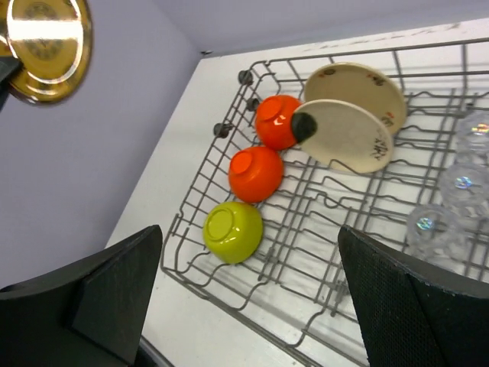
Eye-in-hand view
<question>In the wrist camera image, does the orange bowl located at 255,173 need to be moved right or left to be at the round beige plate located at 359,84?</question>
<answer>Right.</answer>
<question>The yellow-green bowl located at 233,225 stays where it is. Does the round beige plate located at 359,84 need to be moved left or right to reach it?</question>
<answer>Left.</answer>
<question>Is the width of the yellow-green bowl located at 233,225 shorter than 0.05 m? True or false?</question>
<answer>False.</answer>
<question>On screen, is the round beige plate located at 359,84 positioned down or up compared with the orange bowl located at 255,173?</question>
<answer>Up.</answer>
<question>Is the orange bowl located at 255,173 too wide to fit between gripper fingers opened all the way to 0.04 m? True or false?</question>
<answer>True.</answer>
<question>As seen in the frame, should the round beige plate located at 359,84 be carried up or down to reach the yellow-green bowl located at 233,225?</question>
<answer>Down.</answer>
